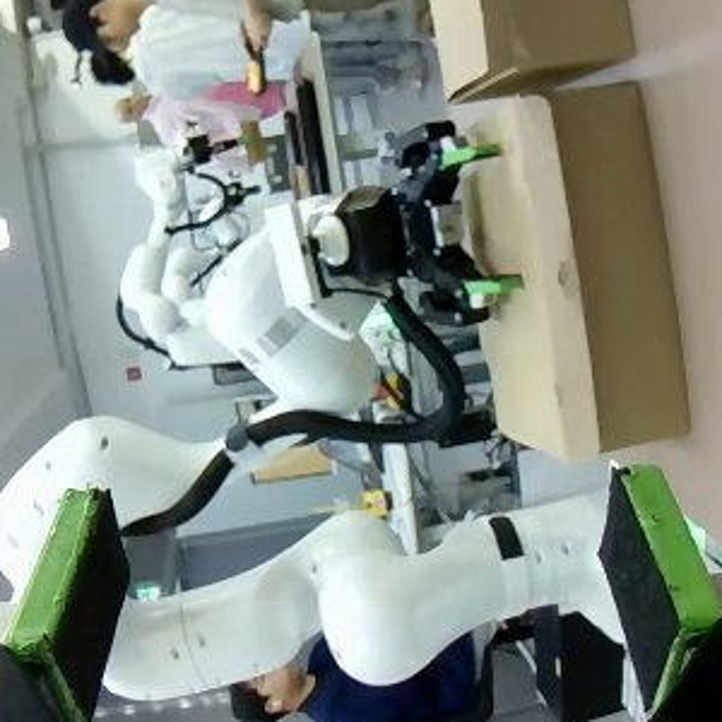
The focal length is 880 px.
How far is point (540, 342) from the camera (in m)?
0.586
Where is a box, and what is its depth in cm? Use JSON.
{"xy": [583, 347], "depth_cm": 55.9}
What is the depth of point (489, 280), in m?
0.652
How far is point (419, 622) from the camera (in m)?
0.798
